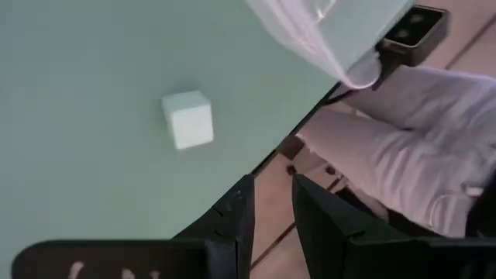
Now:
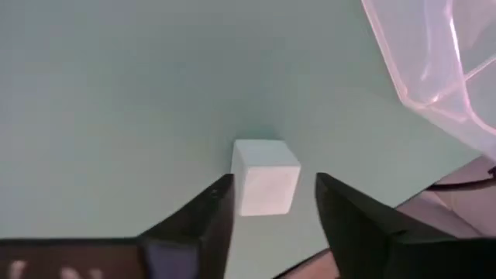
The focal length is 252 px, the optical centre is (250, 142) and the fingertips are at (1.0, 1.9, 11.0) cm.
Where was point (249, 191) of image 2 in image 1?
[178, 129]
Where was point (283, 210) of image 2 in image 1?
[209, 138]
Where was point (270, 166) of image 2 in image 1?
[187, 106]
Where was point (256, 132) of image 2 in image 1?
[177, 86]
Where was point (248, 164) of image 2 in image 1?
[172, 110]
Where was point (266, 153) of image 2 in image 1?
[185, 99]
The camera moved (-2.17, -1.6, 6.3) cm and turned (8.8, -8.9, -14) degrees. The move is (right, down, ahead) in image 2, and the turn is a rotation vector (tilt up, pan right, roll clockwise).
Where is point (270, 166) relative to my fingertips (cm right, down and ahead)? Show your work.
In image 1: (187, 106)
Lens distortion: small
Corrected for the turn = (187, 106) rotated by (-8.8, 8.9, 14) degrees = (233, 136)
Disparity in x = 233 - 270 = -37 px
Pixels from centre = 233 - 250 = -17 px
Depth = (focal length * move right - pixels from centre * move ahead) / disparity = (252 * (-2.17) - (-17) * 6.3) / (-37) = (-546.84 - (-107.1)) / (-37) = -439.74 / (-37) = 11.9 cm
Right of the camera = (x - centre x) * depth / focal length = (270 - 250) * 11.9 / 252 = 0.9 cm
Down from the camera = (y - centre y) * depth / focal length = (166 - 142) * 11.9 / 252 = 1.1 cm
Offset = (right, down, depth) - fingertips = (0.9, 1.1, 11.9) - (1.0, 1.9, 11.0) = (-0.1, -0.8, 0.9) cm
Between the fingers? maybe
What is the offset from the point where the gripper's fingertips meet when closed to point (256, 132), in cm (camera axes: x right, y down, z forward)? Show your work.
In image 1: (177, 86)
Lens distortion: small
Corrected for the turn = (177, 86) rotated by (-8.8, 8.9, 14) degrees = (229, 116)
Disparity in x = 229 - 256 = -27 px
Pixels from centre = 229 - 250 = -21 px
Depth = (focal length * move right - pixels from centre * move ahead) / disparity = (252 * (-2.17) - (-21) * 6.3) / (-27) = (-546.84 - (-132.3)) / (-27) = -414.54 / (-27) = 15.4 cm
Right of the camera = (x - centre x) * depth / focal length = (256 - 250) * 15.4 / 252 = 0.4 cm
Down from the camera = (y - centre y) * depth / focal length = (132 - 142) * 15.4 / 252 = -0.6 cm
Offset = (right, down, depth) - fingertips = (0.4, -0.6, 15.4) - (1.0, 1.9, 11.0) = (-0.6, -2.5, 4.4) cm
Between the fingers? no
